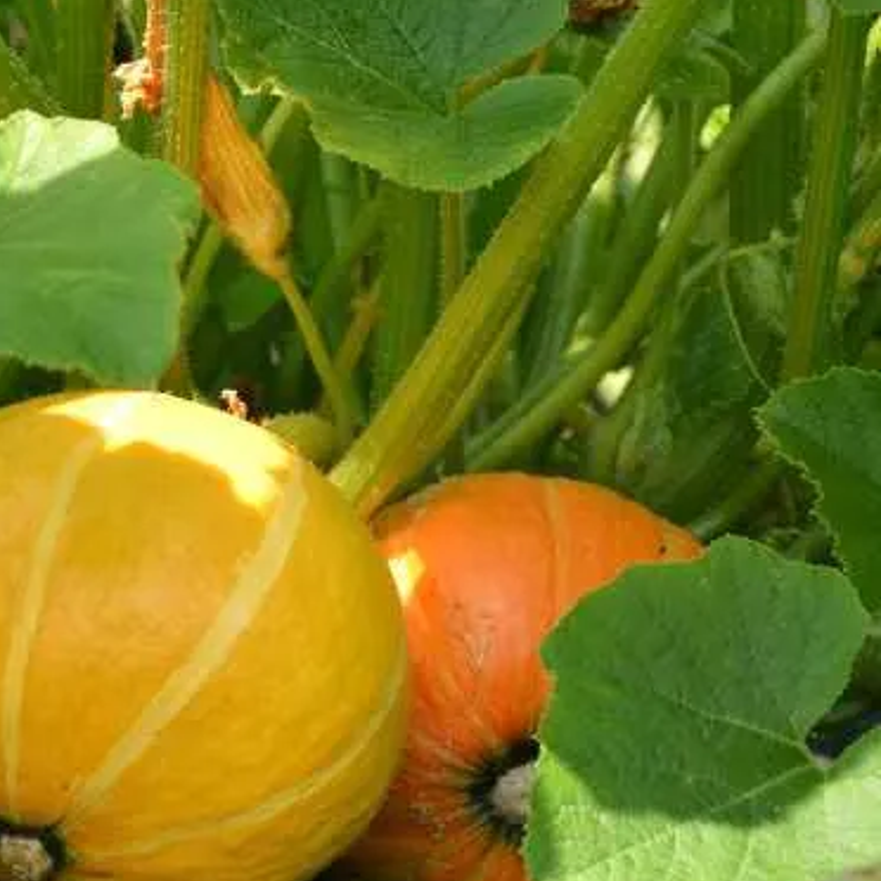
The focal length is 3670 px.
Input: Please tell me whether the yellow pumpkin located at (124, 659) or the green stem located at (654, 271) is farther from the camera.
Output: I'd go with the green stem.
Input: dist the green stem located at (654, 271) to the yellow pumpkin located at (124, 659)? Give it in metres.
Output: Estimated: 0.34 m.
